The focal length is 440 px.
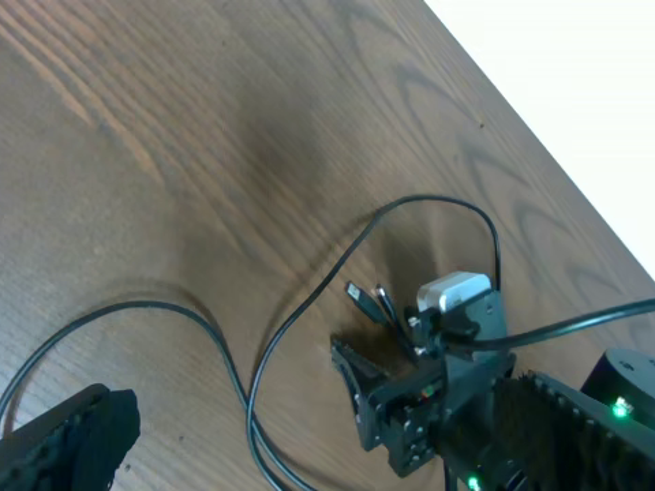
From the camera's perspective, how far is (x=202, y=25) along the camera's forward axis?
13.78 inches

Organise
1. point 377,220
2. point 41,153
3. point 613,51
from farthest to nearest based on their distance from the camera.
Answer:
1. point 613,51
2. point 377,220
3. point 41,153

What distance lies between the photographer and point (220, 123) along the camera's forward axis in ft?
1.134

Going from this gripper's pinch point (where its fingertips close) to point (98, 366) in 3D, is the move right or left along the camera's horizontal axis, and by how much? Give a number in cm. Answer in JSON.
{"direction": "left", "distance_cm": 14.3}

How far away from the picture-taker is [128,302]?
11.56 inches

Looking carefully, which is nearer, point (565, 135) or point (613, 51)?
point (613, 51)

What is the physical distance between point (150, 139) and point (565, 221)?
479mm

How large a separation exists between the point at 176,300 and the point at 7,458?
256 mm

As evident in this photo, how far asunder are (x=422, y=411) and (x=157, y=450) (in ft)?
0.577

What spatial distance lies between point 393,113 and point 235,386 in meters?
0.290

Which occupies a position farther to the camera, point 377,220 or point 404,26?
point 404,26

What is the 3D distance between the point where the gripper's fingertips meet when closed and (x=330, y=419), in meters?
0.281

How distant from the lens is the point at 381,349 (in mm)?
387

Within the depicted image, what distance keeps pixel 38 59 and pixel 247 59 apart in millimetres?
152

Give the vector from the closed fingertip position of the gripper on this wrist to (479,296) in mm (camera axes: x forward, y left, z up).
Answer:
(175, -96, 3)

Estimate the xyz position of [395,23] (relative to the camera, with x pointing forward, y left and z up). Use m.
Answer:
(0.454, -0.069, 0.227)

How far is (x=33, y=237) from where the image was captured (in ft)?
0.893

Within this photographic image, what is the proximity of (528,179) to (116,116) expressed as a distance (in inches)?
17.33

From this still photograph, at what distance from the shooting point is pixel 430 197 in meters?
0.442

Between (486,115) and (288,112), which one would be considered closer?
(288,112)

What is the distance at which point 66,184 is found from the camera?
28.6 centimetres

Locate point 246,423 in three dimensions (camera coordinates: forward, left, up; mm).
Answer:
(320, 59, -130)

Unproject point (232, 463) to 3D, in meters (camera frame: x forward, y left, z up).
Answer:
(0.312, 0.068, -0.155)

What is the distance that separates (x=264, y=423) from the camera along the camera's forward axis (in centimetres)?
32.8

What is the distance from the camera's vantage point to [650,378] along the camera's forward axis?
8.45 inches

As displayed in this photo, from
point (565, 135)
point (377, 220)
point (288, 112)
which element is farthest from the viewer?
point (565, 135)

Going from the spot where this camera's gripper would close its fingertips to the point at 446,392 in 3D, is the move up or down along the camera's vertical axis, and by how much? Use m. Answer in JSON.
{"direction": "down", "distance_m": 0.058}
